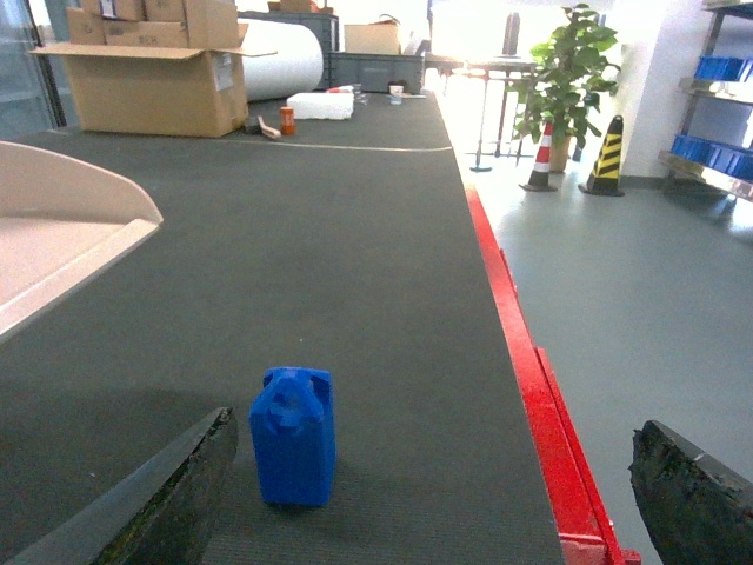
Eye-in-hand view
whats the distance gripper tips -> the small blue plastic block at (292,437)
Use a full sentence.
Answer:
The distance from the fingertips to the small blue plastic block at (292,437) is 8.3 in.
